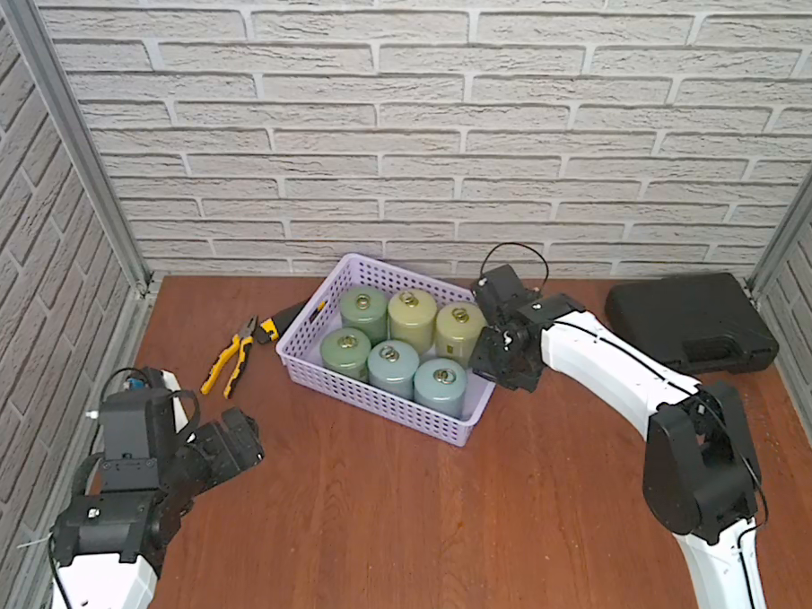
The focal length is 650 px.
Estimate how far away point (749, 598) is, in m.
0.628
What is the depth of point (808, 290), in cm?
112.9
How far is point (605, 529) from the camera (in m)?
0.925
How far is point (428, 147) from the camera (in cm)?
105.6
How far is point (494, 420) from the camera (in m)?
1.039
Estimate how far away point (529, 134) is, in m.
1.038
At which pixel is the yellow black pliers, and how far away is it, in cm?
(254, 332), 112.8 cm
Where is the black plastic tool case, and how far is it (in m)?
(705, 324), 1.089 m
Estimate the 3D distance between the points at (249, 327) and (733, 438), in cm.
79.9
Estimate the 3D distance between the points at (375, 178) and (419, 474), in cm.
49.9
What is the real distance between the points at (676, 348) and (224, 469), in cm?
73.5
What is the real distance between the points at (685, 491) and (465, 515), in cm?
41.5
